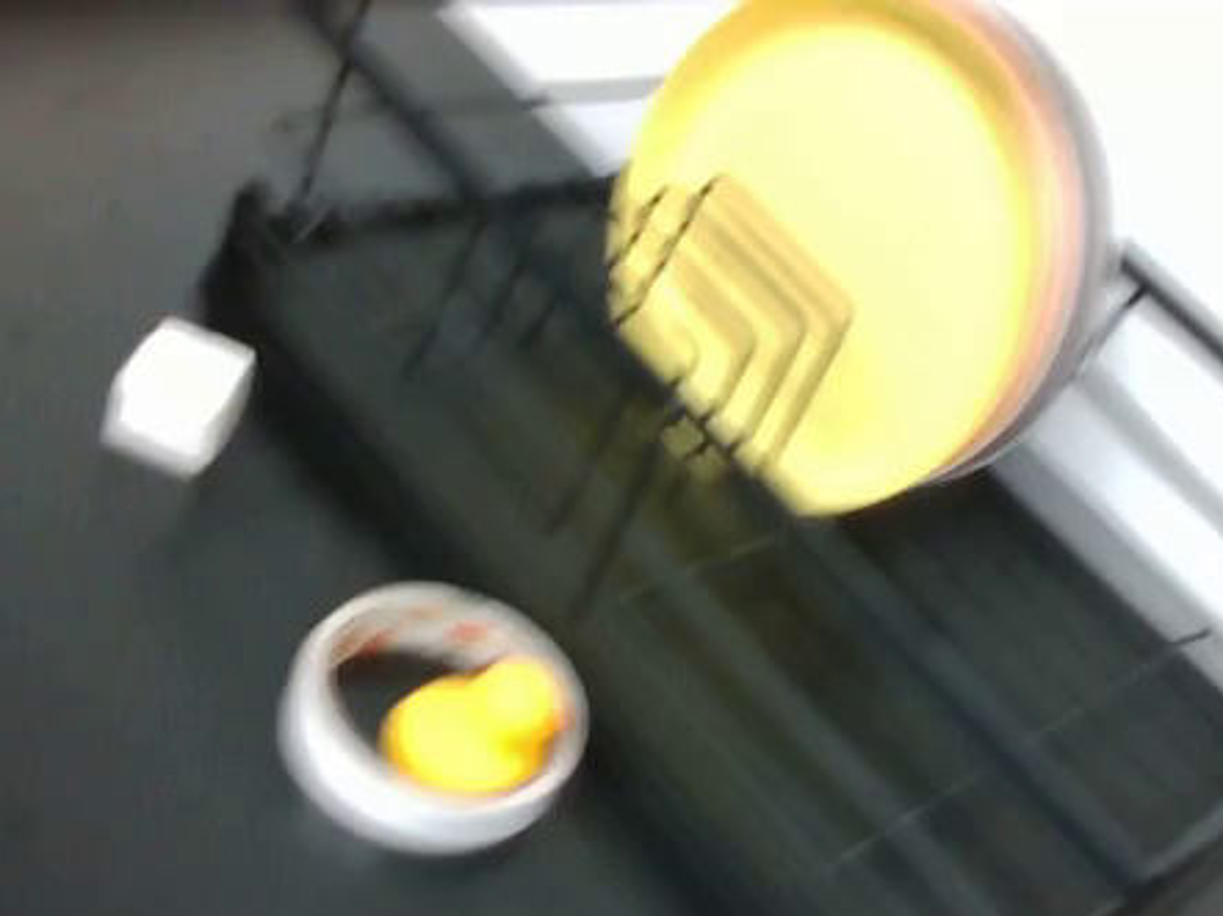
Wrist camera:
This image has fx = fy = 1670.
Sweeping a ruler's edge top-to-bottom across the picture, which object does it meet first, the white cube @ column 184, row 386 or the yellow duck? the white cube
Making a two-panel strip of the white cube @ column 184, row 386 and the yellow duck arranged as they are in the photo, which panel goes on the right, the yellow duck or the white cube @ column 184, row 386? the yellow duck
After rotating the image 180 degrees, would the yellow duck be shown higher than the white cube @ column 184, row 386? yes
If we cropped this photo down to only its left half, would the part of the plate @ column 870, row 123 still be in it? no
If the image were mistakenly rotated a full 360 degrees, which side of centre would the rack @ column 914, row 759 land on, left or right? right
